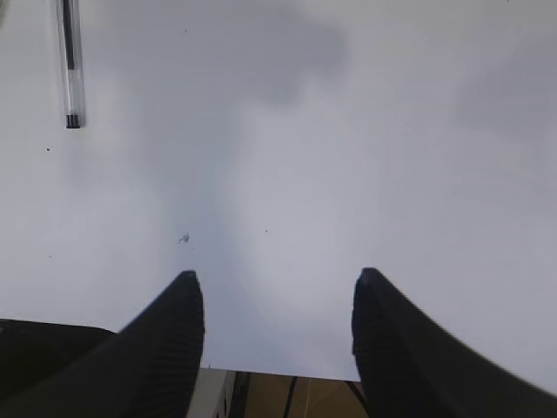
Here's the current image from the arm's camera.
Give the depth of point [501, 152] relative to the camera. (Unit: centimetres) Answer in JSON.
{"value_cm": 29.1}
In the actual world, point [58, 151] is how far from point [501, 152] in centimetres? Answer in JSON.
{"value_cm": 29.7}
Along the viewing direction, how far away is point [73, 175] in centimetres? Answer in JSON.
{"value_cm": 28.9}
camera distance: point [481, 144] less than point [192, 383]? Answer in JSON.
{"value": false}
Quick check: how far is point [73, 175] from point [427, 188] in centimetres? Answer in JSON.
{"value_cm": 24.0}
